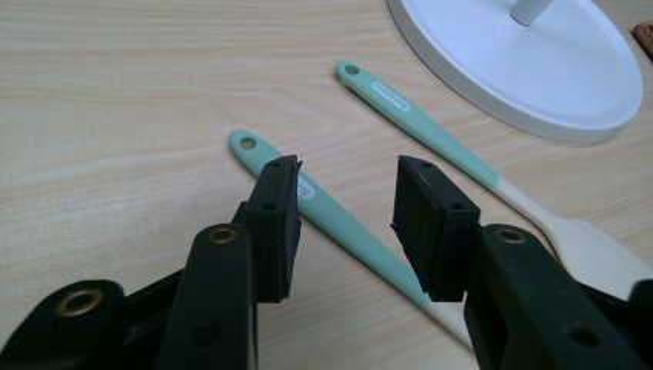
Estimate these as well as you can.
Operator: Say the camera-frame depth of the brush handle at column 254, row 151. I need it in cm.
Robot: 14.5 cm.
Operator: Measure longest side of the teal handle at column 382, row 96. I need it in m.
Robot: 0.106 m.
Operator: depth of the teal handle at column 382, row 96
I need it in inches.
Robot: 7.0 in.
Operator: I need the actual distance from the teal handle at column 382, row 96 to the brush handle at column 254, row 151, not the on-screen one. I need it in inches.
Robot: 3.0 in.
